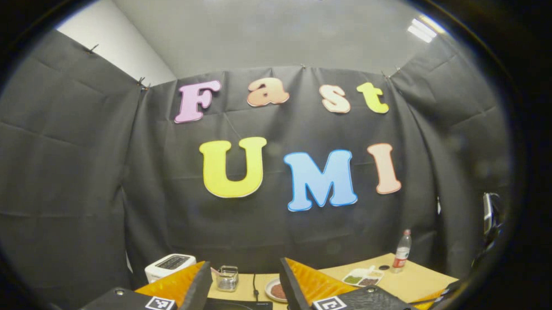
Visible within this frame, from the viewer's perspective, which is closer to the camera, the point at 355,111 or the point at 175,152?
the point at 175,152

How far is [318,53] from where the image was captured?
2.08m

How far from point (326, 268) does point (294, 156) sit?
68.5 centimetres

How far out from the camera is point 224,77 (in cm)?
107.5

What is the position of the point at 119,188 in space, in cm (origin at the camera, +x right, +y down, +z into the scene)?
(-90.4, 19.4, 71.5)

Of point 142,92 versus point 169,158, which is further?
point 142,92

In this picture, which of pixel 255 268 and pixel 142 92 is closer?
pixel 255 268

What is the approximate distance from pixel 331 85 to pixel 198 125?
88.1cm

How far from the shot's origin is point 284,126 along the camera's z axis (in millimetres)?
943

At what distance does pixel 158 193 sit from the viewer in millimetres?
795

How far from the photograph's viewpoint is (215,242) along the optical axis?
0.75 m

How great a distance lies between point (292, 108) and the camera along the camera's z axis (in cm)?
97.9

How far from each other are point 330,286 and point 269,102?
1020mm

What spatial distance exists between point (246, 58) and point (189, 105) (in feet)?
5.70

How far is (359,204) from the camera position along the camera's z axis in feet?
2.77

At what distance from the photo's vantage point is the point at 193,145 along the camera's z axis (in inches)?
34.98

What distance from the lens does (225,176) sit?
0.84 metres

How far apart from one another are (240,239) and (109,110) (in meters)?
1.22

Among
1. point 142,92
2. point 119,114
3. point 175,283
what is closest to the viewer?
point 175,283

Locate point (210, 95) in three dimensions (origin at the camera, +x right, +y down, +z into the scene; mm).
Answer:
(-393, -438, 1001)

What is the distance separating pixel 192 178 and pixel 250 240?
1.538ft

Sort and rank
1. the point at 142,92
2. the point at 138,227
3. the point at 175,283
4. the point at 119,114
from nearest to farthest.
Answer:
1. the point at 175,283
2. the point at 138,227
3. the point at 119,114
4. the point at 142,92

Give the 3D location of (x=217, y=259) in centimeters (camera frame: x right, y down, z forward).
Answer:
(-28.6, 61.1, 73.0)
